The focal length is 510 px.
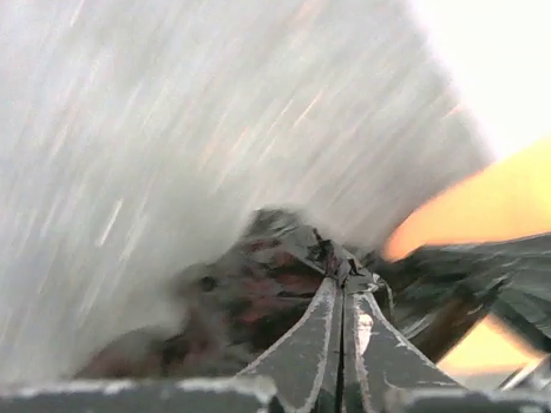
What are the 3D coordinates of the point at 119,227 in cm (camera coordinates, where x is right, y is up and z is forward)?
(-12.6, -1.7, 44.1)

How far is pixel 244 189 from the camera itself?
0.50m

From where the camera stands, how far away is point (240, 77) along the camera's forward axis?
0.54m

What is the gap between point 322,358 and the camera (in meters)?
0.09

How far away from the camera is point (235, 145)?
0.51 metres

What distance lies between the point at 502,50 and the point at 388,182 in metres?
0.37

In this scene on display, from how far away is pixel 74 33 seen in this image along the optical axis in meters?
0.47

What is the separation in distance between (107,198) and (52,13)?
0.17 metres

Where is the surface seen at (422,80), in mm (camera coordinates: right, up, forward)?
(200, 170, 675)

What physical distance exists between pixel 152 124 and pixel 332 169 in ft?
0.63

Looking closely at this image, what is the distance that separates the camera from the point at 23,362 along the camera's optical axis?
0.38 metres

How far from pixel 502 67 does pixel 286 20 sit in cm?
39.8

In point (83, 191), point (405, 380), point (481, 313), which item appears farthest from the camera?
point (83, 191)

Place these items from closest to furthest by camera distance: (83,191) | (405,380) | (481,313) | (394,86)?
(405,380), (481,313), (83,191), (394,86)

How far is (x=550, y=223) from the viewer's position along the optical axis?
382mm

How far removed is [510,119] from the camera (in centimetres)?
75.0

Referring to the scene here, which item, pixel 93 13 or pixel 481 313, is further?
pixel 93 13

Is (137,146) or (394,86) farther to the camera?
(394,86)

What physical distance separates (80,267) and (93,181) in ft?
0.23

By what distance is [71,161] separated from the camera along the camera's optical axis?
1.439 feet

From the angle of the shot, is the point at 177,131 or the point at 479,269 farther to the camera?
the point at 177,131

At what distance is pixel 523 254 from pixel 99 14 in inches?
16.99

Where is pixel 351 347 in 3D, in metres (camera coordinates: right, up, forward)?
(0.014, -0.026, 0.091)
